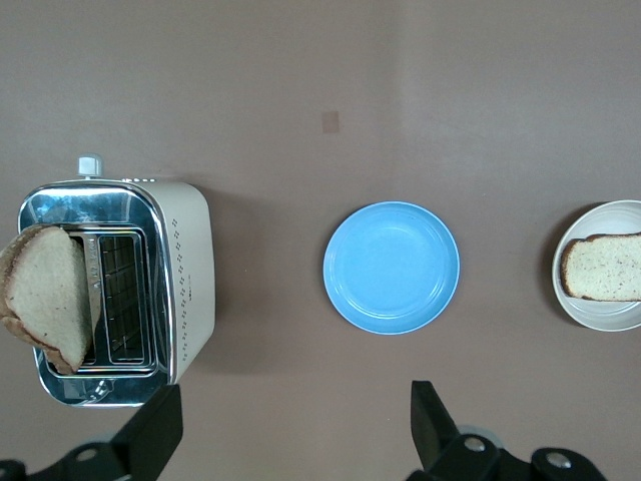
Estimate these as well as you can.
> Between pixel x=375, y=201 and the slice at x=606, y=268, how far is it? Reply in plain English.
I get 14.1 in.
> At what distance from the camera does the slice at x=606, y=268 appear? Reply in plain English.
It's 22.5 in away.
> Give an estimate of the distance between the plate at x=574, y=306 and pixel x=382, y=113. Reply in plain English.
Straight line: 16.1 in.
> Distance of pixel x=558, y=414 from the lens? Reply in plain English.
About 24.7 in.
